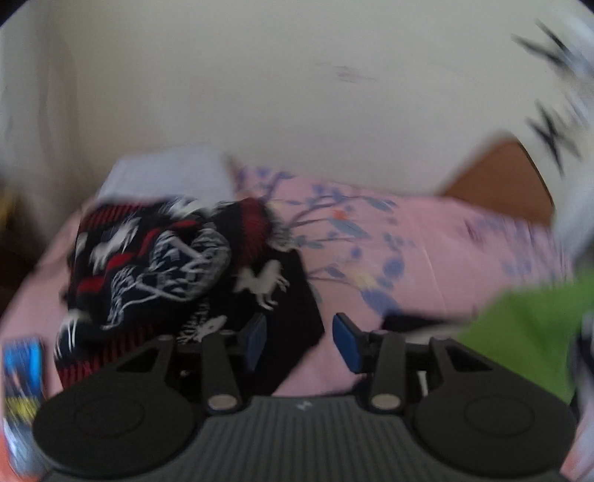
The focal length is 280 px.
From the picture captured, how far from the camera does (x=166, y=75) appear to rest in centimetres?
34.1

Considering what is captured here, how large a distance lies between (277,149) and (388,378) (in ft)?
1.398

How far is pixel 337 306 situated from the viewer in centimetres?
35.4

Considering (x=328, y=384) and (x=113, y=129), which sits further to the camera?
(x=113, y=129)

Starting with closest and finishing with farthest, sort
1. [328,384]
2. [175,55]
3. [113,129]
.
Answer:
[328,384], [175,55], [113,129]

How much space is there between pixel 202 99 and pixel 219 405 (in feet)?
1.426

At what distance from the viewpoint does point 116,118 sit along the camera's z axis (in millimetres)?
377

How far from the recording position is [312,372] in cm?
27.4

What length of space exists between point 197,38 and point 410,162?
41.1cm

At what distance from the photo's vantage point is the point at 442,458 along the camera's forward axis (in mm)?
35

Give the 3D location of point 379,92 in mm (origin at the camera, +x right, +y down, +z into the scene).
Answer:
(126, -232, 372)

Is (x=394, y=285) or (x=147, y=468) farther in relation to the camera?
(x=394, y=285)

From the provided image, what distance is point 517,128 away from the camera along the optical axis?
37.9cm

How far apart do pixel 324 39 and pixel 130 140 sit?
365 millimetres

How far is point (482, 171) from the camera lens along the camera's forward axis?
1.469 ft

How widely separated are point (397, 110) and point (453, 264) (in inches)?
11.30

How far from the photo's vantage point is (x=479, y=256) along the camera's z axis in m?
0.473

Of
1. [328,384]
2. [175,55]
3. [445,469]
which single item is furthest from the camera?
[175,55]

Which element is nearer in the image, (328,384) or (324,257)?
(328,384)

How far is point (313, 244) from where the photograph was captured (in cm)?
43.9

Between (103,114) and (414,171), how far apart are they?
1.894 ft

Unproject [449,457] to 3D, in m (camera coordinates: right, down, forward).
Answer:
(0.029, 0.041, 0.035)

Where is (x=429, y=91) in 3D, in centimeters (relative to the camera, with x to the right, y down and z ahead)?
(21.1, -24.4, 36.3)
